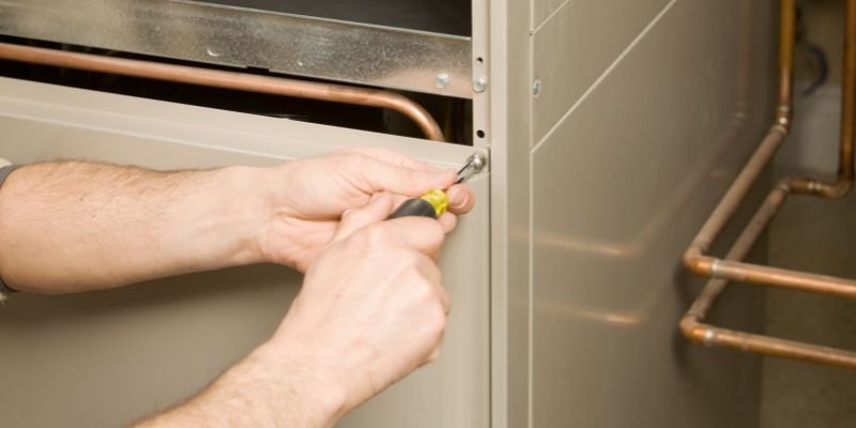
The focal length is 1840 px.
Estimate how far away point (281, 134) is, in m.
1.73
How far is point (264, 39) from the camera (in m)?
1.78
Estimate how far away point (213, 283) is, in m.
1.79
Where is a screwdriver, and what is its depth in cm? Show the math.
Pixel: (437, 195)
Endpoints: (386, 218), (486, 158)
Size in the image = √((486 − 386)² + (218 − 158)²) = 117 px
Physical size ≈ 10.0 cm
Depth = focal length × physical size ÷ size in the image = 1840 × 10.0 ÷ 117 = 157.3 cm
